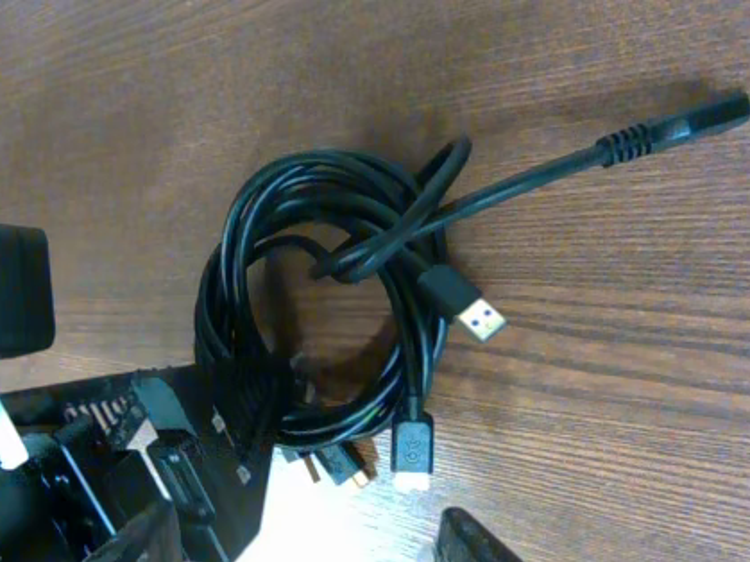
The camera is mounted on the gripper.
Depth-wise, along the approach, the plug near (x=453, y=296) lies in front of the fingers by 11.4 centimeters.
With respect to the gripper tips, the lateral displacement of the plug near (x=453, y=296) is 4.8 centimeters right.
